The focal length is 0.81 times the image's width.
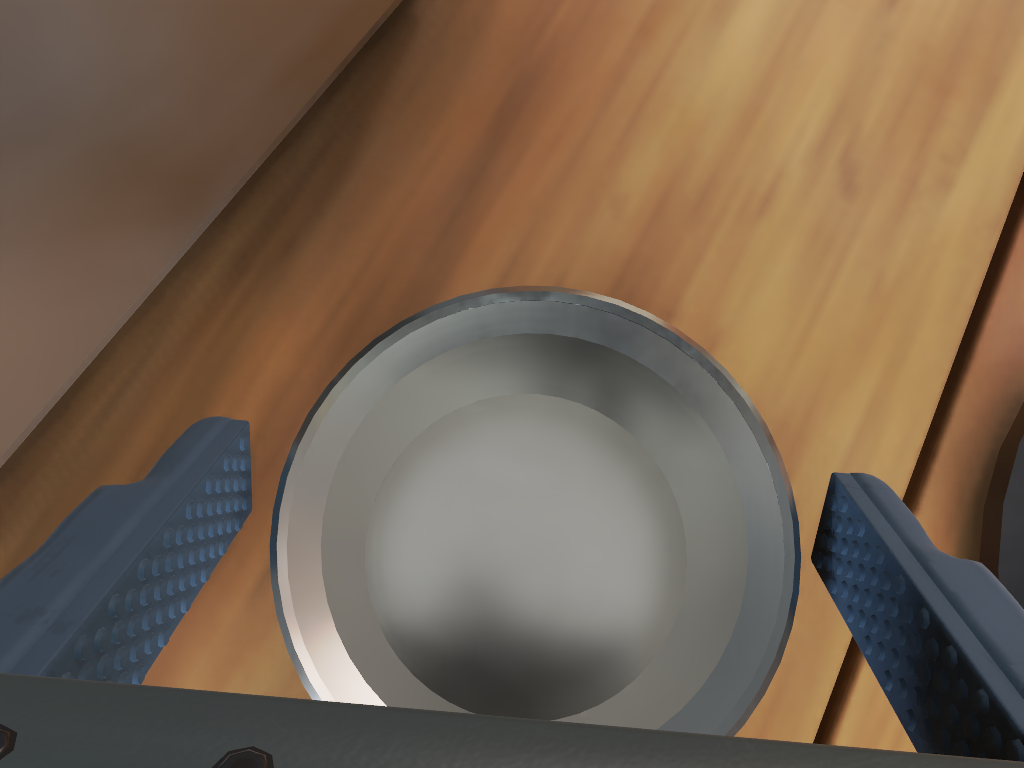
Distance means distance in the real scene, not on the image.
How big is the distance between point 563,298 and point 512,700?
0.302 ft

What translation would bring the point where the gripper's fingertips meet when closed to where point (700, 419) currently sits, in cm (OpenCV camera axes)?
(3.2, -1.4, 0.1)

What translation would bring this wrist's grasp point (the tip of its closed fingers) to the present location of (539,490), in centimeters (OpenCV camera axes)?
(0.2, 0.5, 3.7)

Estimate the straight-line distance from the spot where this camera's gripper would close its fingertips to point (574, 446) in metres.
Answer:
0.04

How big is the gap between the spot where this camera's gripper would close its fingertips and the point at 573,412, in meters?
0.05

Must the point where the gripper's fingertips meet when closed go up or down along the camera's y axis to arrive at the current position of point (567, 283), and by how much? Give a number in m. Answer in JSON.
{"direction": "up", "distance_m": 0.047}

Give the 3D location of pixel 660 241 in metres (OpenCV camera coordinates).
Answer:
(0.039, -0.038, 0.220)

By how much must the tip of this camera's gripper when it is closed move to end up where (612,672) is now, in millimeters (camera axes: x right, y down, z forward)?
(18, 45, 27)

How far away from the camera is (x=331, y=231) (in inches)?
8.61

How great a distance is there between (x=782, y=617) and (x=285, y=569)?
0.09 metres

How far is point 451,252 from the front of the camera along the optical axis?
0.715 ft

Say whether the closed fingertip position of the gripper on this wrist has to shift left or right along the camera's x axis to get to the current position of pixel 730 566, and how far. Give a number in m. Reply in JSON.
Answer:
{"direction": "right", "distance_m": 0.039}

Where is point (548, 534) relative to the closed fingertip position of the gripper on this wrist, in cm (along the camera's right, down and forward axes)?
(0.4, 1.5, 3.5)

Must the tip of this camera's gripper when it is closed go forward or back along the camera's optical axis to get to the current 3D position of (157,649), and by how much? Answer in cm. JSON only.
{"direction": "back", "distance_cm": 3.9}

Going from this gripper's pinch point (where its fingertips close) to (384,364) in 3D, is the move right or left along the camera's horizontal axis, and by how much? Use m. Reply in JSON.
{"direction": "left", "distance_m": 0.029}

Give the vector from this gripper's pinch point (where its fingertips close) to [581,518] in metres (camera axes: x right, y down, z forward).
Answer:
(0.012, 0.011, 0.036)

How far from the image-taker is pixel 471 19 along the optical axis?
23.6 cm

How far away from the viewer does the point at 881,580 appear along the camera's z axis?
133 mm

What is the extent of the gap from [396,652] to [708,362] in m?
0.10

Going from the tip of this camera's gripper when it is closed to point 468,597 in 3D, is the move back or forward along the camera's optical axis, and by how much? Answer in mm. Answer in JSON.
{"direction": "forward", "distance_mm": 30}
